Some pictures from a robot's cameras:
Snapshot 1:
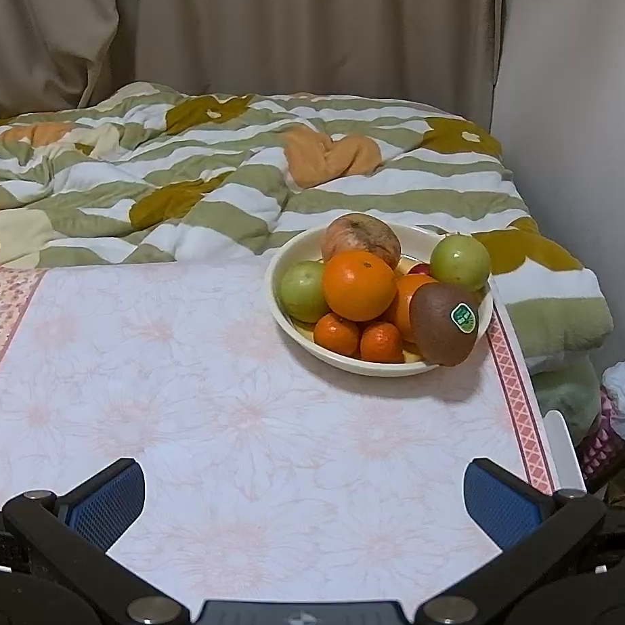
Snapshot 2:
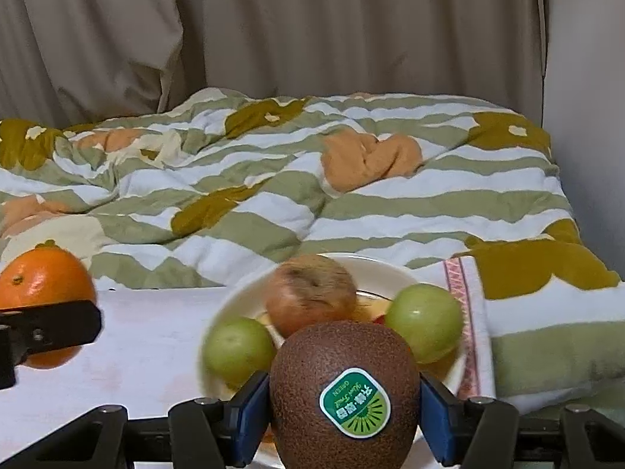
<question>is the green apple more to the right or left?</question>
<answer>Right</answer>
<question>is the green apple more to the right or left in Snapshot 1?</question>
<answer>Right</answer>
